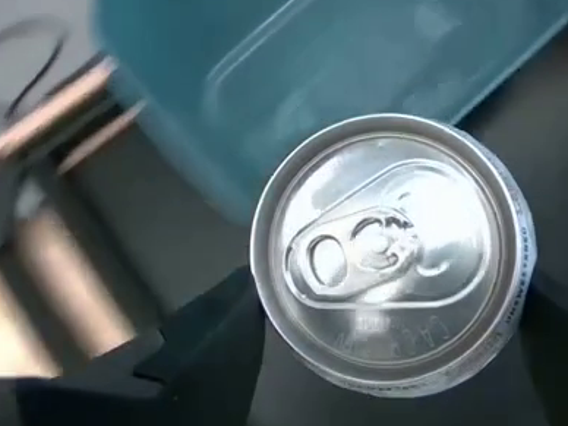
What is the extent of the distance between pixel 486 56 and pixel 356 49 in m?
0.099

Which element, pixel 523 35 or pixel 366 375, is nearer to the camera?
pixel 366 375

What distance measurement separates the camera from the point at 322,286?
10.4cm

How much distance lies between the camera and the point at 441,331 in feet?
0.318

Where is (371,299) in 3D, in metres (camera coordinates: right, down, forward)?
(0.019, 0.019, 0.102)

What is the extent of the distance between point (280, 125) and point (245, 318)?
276 mm

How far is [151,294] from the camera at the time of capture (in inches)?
13.83

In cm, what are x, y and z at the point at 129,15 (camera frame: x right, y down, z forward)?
(-8.2, -10.7, 26.8)

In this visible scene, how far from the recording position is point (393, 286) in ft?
0.331

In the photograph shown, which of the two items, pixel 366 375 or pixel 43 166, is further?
pixel 43 166

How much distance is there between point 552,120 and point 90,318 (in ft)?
1.187

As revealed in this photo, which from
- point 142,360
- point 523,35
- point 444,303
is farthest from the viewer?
point 523,35

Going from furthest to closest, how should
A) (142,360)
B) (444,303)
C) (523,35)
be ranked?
(523,35) → (444,303) → (142,360)

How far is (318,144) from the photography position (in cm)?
11.0

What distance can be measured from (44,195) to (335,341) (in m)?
0.320

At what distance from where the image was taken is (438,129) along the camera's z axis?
0.101 meters

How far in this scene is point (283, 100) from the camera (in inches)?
13.99

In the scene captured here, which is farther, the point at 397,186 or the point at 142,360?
the point at 397,186

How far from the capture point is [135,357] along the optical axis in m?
0.068

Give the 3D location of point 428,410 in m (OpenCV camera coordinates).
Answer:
(0.097, 0.133, 0.307)

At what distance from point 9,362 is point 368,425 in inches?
9.97

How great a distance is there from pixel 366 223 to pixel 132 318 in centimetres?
27.4

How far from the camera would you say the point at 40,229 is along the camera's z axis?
0.372 meters
